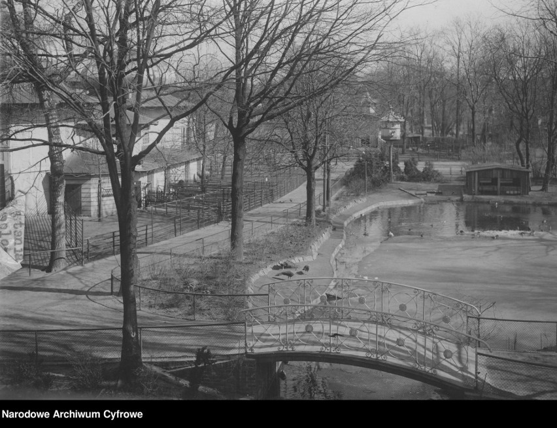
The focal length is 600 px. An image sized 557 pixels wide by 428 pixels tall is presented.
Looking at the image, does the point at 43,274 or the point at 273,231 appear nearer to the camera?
the point at 43,274

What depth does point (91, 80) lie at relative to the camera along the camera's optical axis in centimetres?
1407

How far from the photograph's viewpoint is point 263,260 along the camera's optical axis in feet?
76.8

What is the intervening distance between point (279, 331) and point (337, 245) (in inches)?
704

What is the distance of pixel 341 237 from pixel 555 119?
36.1 metres

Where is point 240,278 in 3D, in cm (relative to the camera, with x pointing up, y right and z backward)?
(-213, -127, -2003)

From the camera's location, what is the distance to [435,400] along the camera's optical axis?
11.3 meters

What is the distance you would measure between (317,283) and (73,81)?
35.7 ft

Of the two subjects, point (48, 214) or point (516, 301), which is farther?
point (48, 214)

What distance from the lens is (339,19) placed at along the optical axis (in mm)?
13602

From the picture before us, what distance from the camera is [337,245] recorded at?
99.4 ft

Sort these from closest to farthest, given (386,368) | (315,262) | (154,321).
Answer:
(386,368) → (154,321) → (315,262)

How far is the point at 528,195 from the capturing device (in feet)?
163

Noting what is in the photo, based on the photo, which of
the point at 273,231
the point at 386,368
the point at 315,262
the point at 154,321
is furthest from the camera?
the point at 273,231

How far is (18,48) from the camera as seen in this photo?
12.2 m

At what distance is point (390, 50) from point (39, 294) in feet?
40.4

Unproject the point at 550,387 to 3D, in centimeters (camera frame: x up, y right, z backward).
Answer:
(-331, 518, -1152)

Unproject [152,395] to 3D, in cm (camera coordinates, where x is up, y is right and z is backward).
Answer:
(-332, -230, -1106)

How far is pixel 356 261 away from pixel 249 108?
12118 mm

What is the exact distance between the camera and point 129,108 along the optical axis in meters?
14.8

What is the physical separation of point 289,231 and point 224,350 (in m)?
17.1

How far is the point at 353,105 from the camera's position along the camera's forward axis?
33.0m

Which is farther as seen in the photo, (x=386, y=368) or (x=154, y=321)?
(x=154, y=321)
